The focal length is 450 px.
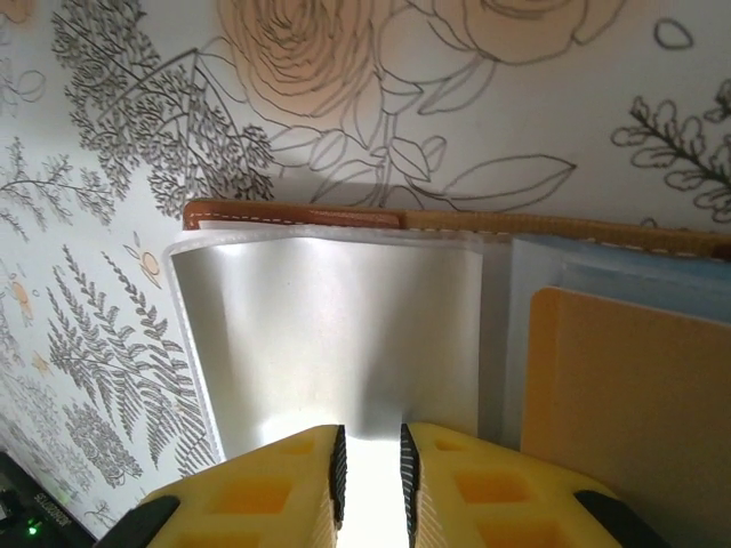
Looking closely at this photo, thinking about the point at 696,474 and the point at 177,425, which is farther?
the point at 177,425

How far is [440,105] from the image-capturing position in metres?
0.071

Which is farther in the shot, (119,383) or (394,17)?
(119,383)

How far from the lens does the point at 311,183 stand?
91 mm

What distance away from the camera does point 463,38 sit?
66 mm

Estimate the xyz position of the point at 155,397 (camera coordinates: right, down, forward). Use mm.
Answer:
(-81, 47, 169)

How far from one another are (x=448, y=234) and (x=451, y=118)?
0.061ft

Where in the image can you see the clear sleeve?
(331, 331)

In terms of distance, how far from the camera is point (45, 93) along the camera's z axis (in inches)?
5.32

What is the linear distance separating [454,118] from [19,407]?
13.67 inches

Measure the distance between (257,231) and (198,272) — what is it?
0.067 ft

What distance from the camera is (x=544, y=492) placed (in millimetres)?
62

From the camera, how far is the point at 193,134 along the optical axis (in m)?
0.105

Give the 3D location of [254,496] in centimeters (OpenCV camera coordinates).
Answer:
(-1.8, 3.5, 6.9)

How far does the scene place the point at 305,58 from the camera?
0.267ft

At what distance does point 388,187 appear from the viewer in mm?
81

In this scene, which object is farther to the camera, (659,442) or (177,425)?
(177,425)

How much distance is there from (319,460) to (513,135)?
0.060 m
